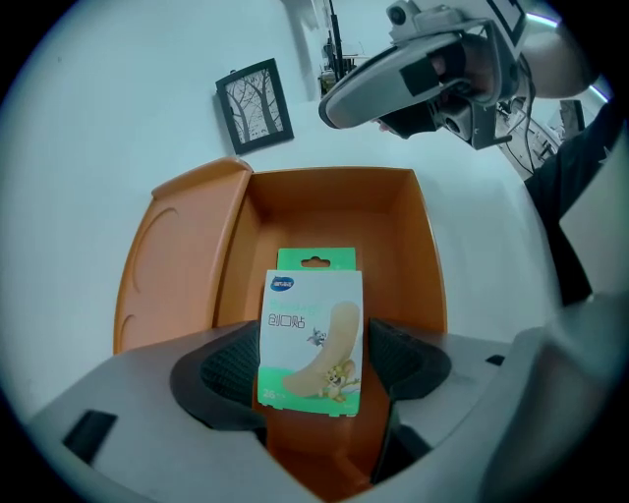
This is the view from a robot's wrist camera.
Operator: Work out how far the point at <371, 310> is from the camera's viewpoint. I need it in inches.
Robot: 4.5
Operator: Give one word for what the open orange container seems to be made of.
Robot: Plastic
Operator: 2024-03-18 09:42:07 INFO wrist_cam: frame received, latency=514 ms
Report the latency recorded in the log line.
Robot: The recorded latency is 514 ms.
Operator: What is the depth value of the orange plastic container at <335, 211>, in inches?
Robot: 5.7
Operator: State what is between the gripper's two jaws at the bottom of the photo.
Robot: A white and green bandage box
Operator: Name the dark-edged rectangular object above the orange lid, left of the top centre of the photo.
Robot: A framed picture of bare trees
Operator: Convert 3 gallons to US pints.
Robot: 3 US gallons is equal to 24 US pints.
